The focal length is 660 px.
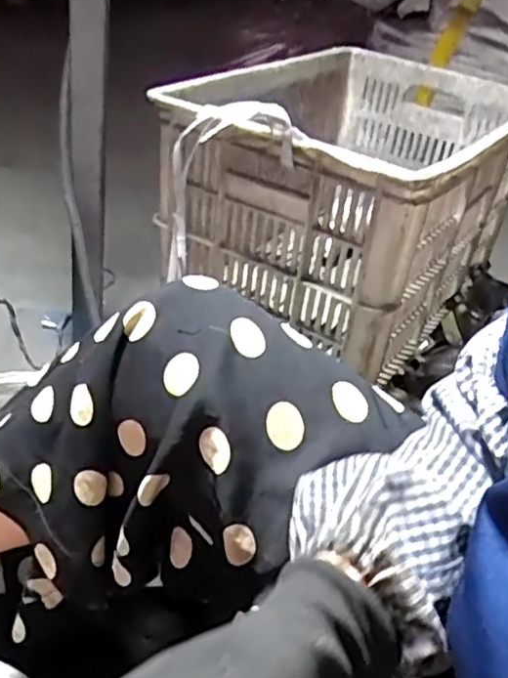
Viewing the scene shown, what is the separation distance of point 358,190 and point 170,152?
0.206 meters

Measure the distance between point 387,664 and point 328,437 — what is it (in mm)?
137

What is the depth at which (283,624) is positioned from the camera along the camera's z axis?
10.38 inches

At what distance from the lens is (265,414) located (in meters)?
0.393

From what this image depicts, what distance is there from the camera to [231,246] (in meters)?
0.732

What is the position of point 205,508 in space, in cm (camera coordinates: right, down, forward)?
(-3.0, 10.6, 41.5)

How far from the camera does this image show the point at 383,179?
599mm

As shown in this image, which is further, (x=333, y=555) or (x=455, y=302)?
(x=455, y=302)

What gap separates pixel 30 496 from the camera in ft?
1.533

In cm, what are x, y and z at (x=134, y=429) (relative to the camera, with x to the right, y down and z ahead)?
(-7.4, 5.6, 41.2)

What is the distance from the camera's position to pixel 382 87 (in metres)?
1.019

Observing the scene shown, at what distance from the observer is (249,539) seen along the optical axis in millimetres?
396

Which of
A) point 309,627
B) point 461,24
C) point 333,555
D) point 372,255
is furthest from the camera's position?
point 461,24

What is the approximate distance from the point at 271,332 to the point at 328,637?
0.650 ft

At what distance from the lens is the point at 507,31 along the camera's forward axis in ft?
7.540

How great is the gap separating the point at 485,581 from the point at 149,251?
1.440 m

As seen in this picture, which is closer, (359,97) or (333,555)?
(333,555)

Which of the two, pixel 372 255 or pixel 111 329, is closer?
pixel 111 329

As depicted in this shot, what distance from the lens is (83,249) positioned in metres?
1.043

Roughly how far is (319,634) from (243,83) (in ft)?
2.232

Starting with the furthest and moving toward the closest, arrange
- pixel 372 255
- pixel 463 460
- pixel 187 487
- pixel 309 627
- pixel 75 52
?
pixel 75 52 > pixel 372 255 > pixel 187 487 > pixel 463 460 > pixel 309 627

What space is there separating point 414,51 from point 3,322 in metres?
1.722

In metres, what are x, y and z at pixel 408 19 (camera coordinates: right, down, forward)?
(0.571, -1.180, 2.464)
